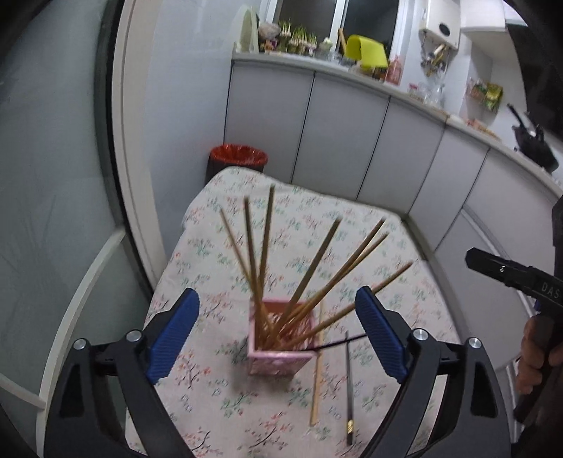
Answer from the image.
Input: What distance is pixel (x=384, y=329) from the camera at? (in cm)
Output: approx. 7.9 centimetres
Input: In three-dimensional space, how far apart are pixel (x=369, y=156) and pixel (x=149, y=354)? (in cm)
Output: approx. 120.8 centimetres
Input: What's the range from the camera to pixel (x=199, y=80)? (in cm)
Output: approx. 56.2 centimetres
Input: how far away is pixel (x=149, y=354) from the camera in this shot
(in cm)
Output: approx. 6.2 centimetres
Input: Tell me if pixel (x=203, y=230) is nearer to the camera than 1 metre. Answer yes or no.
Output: yes
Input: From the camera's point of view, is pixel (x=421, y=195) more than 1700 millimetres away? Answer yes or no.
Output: no
